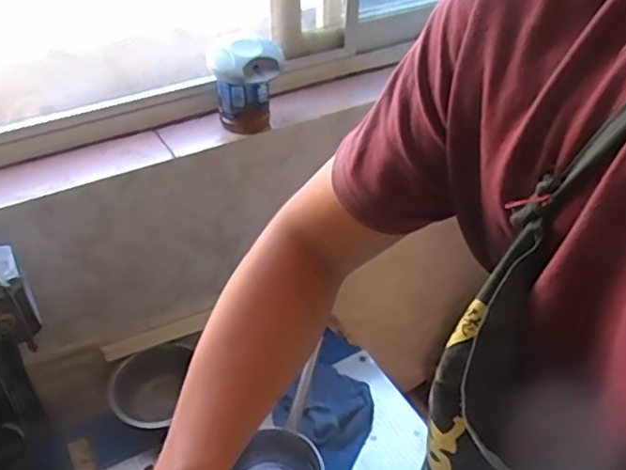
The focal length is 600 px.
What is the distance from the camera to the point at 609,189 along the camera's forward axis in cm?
25.9

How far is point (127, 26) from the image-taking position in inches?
40.06

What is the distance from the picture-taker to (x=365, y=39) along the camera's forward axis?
3.699ft

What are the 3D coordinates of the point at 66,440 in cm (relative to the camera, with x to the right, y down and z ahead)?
(-42.9, 35.7, 101.5)

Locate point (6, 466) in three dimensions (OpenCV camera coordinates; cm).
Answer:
(-49.2, 37.1, 92.9)

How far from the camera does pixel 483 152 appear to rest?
1.066 feet

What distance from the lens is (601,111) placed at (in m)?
0.263

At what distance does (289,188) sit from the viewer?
1.064 metres

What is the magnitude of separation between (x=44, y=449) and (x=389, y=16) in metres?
0.989

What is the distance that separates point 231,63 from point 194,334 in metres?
0.504

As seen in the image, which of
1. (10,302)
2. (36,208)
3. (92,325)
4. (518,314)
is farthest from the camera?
(92,325)

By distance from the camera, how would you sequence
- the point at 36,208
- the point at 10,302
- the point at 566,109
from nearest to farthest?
the point at 566,109 < the point at 10,302 < the point at 36,208

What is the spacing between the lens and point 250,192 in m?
1.034

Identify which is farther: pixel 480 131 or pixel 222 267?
pixel 222 267

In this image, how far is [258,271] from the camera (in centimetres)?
45.2

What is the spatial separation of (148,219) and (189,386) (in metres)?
0.598

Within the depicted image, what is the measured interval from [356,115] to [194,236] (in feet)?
1.164

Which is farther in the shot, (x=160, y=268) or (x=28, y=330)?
(x=160, y=268)

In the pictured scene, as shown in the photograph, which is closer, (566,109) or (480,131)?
(566,109)

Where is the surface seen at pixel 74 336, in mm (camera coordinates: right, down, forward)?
(-407, 174, 997)

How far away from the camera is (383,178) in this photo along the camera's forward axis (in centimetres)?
39.0

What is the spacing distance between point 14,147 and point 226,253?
389 mm

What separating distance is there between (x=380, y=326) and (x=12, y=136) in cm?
91.4
